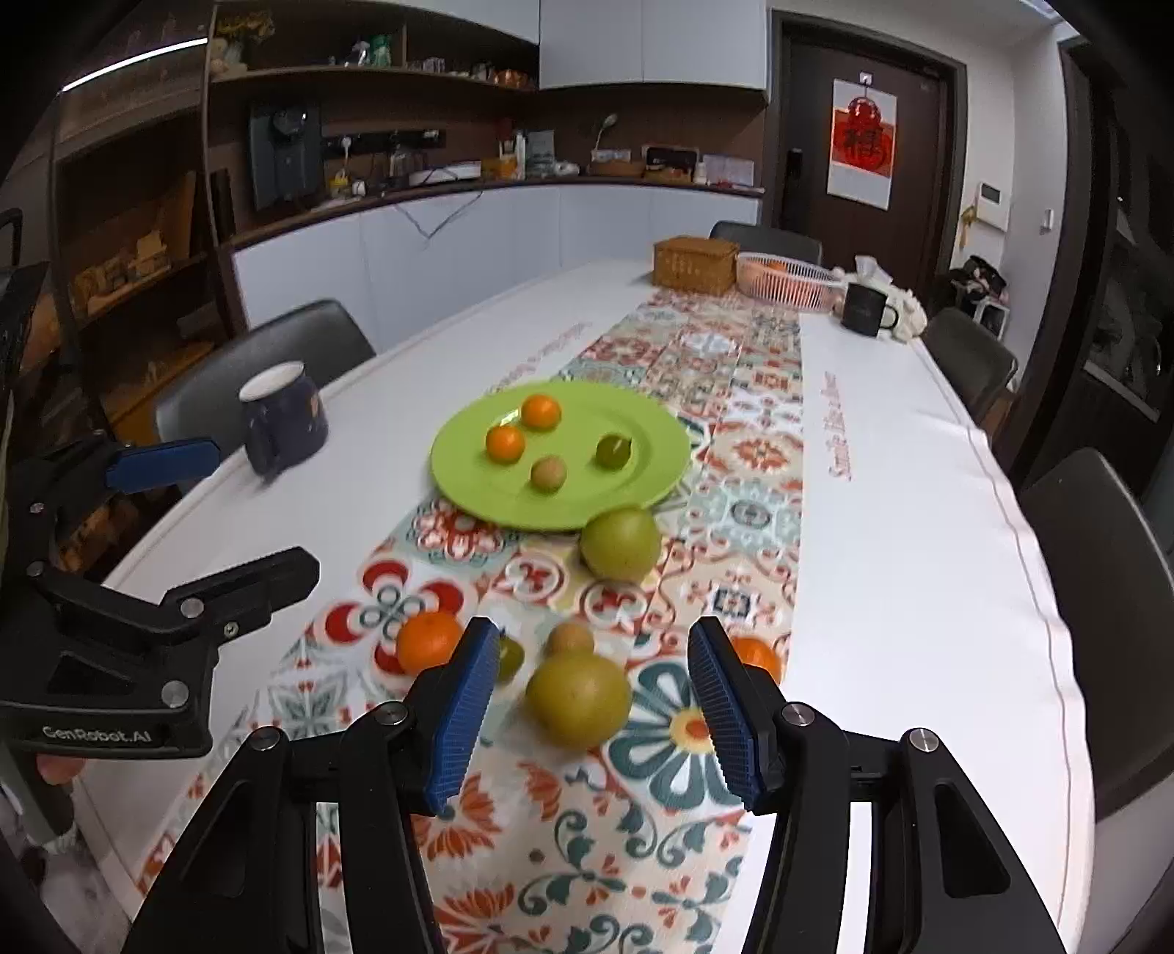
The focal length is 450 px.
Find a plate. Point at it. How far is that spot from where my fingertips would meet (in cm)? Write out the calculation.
Where the fingertips would meet: pixel (597, 630), depth ≈ 12.9 cm
Plate: pixel (491, 492), depth ≈ 34.2 cm
Ahead = object depth − fingertip depth = 34.2 − 12.9 = 21.3 cm
Right of the fingertips ≈ -8.0 cm
Down from the fingertips ≈ -4.7 cm
Distance = √(ahead² + right² + down²) = √(21.3² + (-8.0)² + (-4.7)²) = 23.2 cm
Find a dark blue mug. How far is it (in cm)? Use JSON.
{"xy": [279, 398], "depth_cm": 34.5}
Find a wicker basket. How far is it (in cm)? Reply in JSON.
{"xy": [687, 263], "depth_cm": 82.4}
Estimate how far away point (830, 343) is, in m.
0.677
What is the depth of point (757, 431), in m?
0.435
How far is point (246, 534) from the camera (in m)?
0.315
